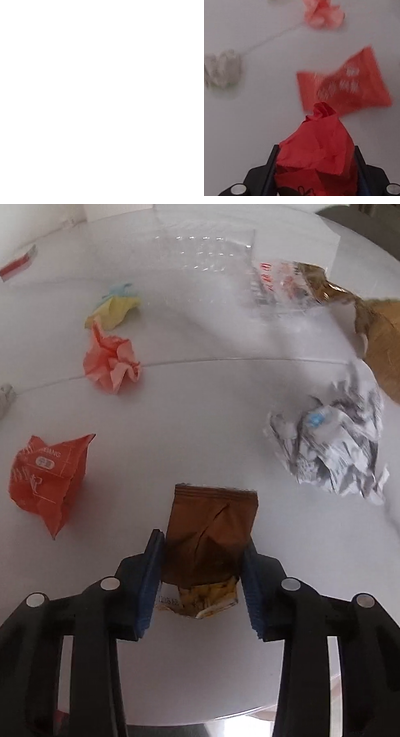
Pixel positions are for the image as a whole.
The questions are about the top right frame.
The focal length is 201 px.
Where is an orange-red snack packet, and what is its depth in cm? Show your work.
Pixel: (345, 83)
Endpoints: (301, 105), (381, 75)
Size in the image = √((381 − 301)² + (105 − 75)²) = 85 px
Physical size ≈ 7.0 cm
Depth = focal length × physical size ÷ size in the image = 201 × 7.0 ÷ 85 = 16.6 cm
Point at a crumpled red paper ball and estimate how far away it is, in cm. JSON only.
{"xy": [318, 172], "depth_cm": 8.4}
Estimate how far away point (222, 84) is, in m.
0.17
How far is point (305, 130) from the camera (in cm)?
10.2
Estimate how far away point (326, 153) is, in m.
0.09
